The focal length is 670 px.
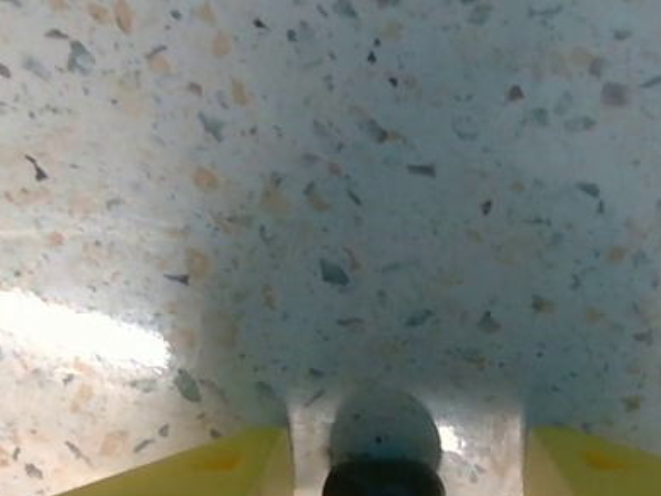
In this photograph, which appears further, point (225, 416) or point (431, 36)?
point (225, 416)

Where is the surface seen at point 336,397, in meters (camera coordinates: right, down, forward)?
(0.001, 0.020, 0.093)

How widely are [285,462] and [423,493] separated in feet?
0.061

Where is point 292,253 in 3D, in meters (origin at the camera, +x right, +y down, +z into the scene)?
(-0.005, 0.001, 0.086)

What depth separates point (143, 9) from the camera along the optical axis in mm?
77

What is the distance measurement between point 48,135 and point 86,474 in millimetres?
50

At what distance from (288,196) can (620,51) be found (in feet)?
0.141

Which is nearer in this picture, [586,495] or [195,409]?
[586,495]

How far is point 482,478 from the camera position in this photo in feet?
0.315

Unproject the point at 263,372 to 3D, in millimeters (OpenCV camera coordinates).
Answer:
(-9, 17, 93)

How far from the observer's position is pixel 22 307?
9.3 cm

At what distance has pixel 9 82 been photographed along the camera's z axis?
8.2 centimetres

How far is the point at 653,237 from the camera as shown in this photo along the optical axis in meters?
0.081

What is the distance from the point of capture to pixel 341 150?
81 millimetres

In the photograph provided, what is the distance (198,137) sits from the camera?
8.2cm

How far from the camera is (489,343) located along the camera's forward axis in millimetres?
88

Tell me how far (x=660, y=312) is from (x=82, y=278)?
0.076 meters

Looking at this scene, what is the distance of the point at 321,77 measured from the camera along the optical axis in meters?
0.078

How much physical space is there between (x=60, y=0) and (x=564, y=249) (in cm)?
6.7

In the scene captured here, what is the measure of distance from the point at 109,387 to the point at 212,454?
0.020m
